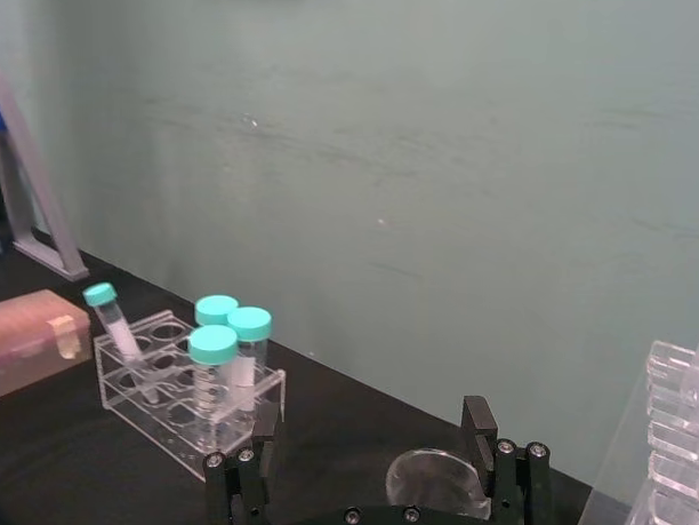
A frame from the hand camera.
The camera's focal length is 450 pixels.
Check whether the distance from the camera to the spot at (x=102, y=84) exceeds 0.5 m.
yes
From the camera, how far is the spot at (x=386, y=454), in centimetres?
approx. 39.7 cm
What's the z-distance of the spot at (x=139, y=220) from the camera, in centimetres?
approx. 124.9 cm
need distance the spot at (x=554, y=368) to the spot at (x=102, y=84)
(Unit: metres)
approx. 1.231 m
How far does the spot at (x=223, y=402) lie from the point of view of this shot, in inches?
approx. 13.5 in
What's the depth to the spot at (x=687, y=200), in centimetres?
approx. 56.3 cm
